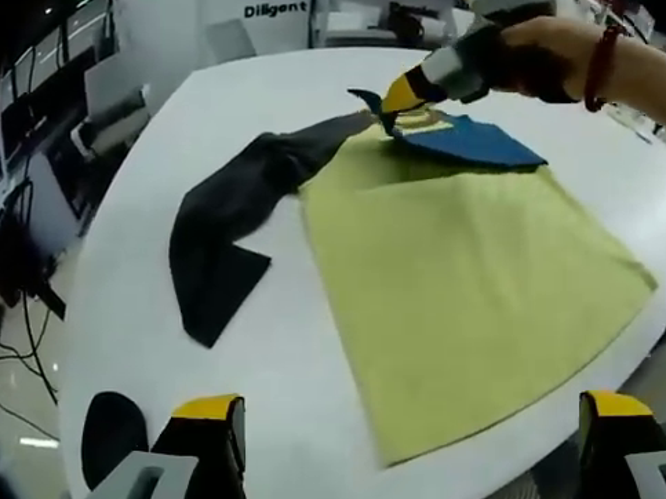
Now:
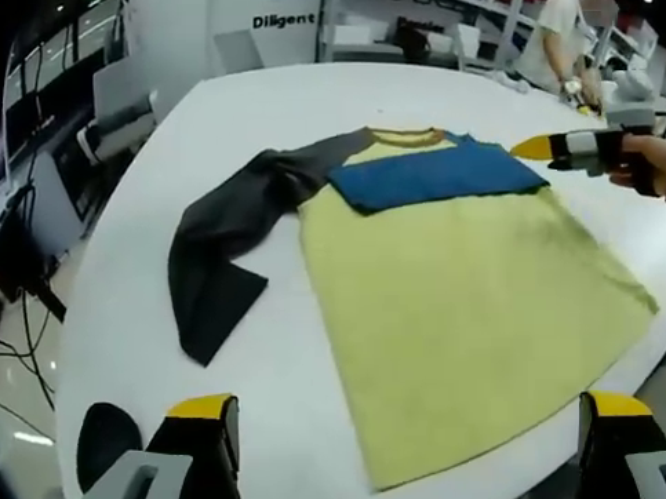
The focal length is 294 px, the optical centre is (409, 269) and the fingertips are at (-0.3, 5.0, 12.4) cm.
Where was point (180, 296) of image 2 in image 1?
[182, 281]
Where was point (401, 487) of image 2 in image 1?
[411, 461]
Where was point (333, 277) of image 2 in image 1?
[336, 255]
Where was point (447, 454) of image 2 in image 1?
[453, 428]
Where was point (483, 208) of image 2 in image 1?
[482, 187]
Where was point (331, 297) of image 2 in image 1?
[335, 275]
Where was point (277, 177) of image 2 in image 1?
[276, 159]
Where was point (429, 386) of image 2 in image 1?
[434, 361]
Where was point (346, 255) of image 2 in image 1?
[349, 233]
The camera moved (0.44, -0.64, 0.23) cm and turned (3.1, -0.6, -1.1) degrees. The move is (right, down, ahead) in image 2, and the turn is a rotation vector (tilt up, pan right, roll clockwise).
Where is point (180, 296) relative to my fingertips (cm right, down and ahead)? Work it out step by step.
Same point in image 1: (182, 281)
Lens distortion: too large to triangulate
Depth by eye ≈ 18.9 cm
Right of the camera ≈ -19.0 cm
Down from the camera ≈ 2.3 cm
From the fingertips = (right, down, depth) − fingertips = (-19.0, 2.3, 18.9) − (-0.3, 5.0, 12.4) = (-18.7, -2.7, 6.5) cm
Would the fingertips close on that exact spot? no
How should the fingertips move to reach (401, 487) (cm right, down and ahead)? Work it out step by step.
Same point in image 1: (411, 461)
Lens distortion: too large to triangulate
Depth by eye ≈ 14.2 cm
Right of the camera ≈ -0.4 cm
Down from the camera ≈ 13.2 cm
From the fingertips = (right, down, depth) − fingertips = (-0.4, 13.2, 14.2) − (-0.3, 5.0, 12.4) = (-0.1, 8.2, 1.8) cm
Would the fingertips close on that exact spot? no
